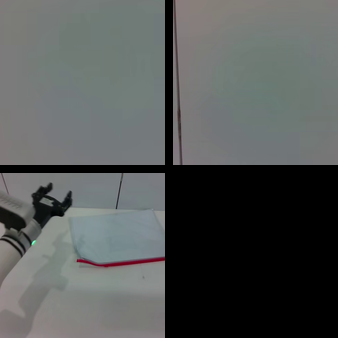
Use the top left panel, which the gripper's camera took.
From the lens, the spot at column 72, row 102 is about 352 millimeters away.
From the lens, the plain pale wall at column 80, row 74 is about 352 millimeters away.
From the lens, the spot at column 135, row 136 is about 361 millimeters away.
